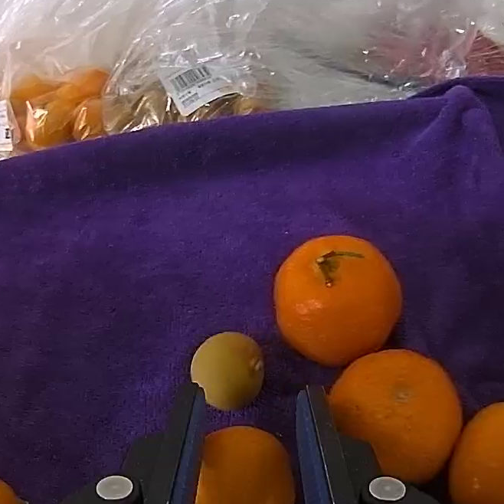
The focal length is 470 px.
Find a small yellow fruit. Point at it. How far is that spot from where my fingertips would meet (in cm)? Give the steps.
Where the fingertips would meet: at (254, 409), depth ≈ 12.9 cm
Small yellow fruit: at (227, 371), depth ≈ 13.7 cm
Ahead = object depth − fingertip depth = 13.7 − 12.9 = 0.8 cm
Right of the fingertips ≈ -0.8 cm
Down from the fingertips ≈ -1.0 cm
Distance = √(ahead² + right² + down²) = √(0.8² + (-0.8)² + (-1.0)²) = 1.5 cm
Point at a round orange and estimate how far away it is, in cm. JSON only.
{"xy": [394, 425], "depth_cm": 11.6}
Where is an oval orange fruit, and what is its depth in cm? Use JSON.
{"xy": [242, 502], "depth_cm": 10.5}
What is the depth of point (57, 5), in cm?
27.0
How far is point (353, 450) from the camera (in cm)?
9.3
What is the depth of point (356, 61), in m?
0.248
